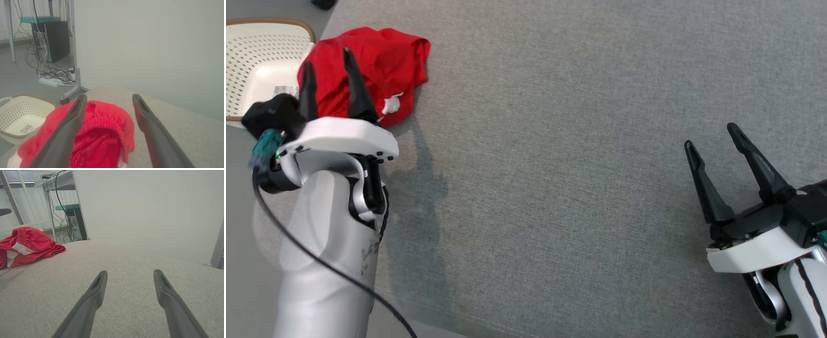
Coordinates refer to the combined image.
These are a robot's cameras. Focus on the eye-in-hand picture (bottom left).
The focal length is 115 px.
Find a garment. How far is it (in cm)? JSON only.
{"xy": [24, 244], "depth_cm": 30.0}
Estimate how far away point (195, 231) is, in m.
0.491
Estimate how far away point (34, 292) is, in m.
0.213
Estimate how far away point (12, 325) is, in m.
0.156
